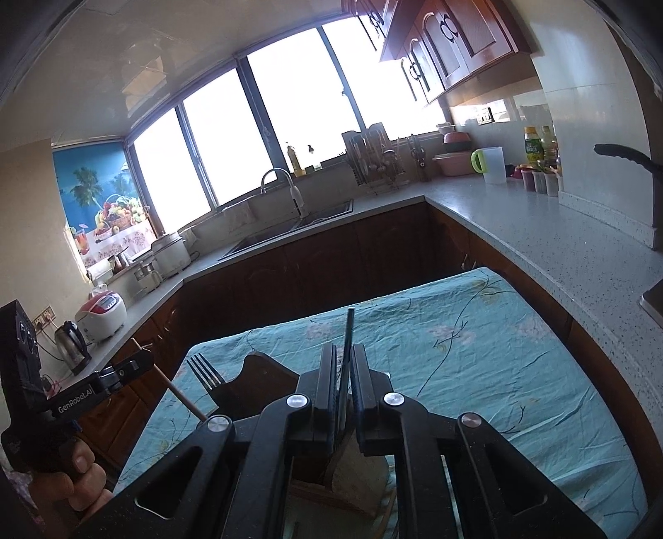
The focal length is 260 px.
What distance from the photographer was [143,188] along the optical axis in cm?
177.6

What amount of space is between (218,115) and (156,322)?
1.625 metres

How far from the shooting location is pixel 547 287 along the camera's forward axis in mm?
314

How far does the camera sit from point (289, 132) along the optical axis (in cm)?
161.7

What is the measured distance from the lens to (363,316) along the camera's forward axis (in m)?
0.492

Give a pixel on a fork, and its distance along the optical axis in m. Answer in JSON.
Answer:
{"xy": [203, 373], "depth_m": 0.218}

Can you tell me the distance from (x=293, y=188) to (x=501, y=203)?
1.199 metres

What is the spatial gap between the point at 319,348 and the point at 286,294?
0.931 metres

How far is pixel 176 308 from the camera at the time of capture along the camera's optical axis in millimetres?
1261

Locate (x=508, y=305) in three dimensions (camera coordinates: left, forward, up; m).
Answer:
(-0.298, 0.371, -0.036)

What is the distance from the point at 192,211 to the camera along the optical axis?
1911 mm

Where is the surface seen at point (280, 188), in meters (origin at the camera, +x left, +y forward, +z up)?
(0.380, 1.615, 0.648)

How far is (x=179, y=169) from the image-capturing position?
1747mm

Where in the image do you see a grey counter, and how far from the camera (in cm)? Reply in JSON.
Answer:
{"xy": [539, 232], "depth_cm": 43.0}

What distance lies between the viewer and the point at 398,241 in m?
1.182

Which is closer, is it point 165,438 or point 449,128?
point 165,438

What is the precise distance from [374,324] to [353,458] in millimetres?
332

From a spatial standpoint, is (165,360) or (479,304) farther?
(165,360)

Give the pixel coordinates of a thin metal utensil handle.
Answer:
[347,348]

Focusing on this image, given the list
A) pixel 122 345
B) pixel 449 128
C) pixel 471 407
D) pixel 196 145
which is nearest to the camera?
pixel 471 407
